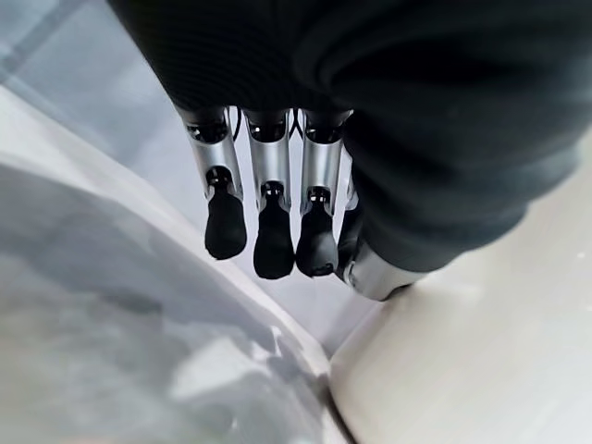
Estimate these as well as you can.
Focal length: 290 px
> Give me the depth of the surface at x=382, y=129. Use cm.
6 cm
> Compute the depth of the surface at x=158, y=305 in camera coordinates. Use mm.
86 mm
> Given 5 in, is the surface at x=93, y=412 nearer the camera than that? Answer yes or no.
yes
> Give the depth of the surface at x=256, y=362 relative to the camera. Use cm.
11 cm
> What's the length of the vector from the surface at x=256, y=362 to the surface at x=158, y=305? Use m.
0.05 m
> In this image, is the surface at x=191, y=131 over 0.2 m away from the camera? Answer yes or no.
no
